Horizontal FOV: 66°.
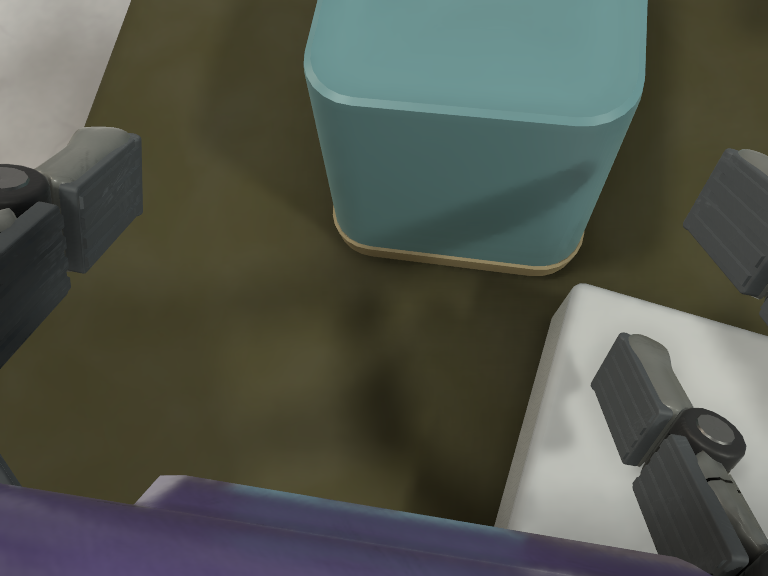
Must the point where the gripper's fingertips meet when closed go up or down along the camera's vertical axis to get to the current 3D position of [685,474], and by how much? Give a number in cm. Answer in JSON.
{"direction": "down", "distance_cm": 5.4}

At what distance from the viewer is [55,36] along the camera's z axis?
2.943ft

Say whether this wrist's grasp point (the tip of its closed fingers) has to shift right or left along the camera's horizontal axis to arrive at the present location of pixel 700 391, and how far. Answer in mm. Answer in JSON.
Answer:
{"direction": "right", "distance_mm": 94}

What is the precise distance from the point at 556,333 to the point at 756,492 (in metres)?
0.074

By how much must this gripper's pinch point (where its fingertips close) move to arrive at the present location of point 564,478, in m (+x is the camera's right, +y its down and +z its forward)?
(0.050, 0.073, 0.033)

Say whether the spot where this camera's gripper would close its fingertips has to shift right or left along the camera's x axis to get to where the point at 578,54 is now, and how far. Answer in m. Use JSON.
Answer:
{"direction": "right", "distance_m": 0.048}

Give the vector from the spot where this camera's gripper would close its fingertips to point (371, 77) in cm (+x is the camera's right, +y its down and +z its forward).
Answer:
(-0.9, -4.4, 1.7)

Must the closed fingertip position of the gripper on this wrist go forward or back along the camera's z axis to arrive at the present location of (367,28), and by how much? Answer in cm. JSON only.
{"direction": "forward", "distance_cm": 2.2}

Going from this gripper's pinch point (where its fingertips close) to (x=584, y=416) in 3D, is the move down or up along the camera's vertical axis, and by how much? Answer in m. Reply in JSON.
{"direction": "down", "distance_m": 0.055}

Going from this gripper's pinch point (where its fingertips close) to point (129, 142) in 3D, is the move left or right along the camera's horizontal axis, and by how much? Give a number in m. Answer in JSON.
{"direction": "left", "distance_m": 0.062}

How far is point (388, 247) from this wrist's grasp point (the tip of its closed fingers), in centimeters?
9.4

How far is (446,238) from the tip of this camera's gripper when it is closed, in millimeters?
80

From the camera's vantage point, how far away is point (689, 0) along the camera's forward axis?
283 millimetres

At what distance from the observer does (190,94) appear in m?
0.289

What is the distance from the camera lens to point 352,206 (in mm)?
214

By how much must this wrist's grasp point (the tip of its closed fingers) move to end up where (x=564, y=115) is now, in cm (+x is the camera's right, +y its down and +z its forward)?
(4.2, -3.0, 0.6)

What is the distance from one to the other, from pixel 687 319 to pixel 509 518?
8.6cm

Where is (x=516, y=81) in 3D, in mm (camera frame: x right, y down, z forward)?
(36, -56, 159)

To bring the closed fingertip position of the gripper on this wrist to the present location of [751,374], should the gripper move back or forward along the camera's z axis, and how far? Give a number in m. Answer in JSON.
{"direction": "forward", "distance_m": 0.038}

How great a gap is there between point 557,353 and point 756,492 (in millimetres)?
69
